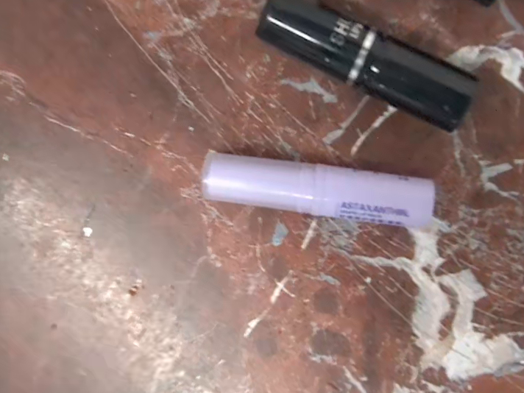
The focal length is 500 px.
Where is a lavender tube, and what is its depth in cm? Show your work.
Location: (315, 189)
Edge pixels: (201, 174), (433, 205)
Size in the image = sqrt((433 - 201)^2 + (205 - 174)^2) = 234 px
Actual size ≈ 8.2 cm
Depth = focal length * actual size / size in the image = 500 * 8.2 / 234 = 17.5 cm
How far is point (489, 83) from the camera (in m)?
0.181
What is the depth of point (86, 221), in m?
0.202
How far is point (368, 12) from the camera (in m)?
0.185
